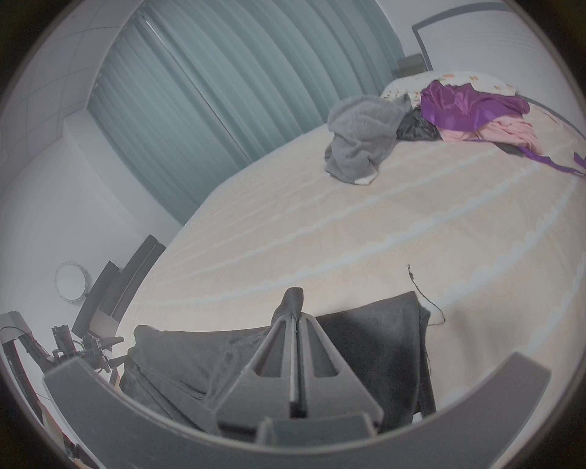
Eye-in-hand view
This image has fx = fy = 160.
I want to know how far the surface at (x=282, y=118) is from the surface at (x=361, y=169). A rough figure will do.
129 centimetres.
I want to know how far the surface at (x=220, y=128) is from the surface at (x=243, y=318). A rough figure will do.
162 centimetres.
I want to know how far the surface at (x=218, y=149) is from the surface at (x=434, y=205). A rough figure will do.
173 centimetres.
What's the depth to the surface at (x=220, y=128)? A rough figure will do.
122 centimetres.
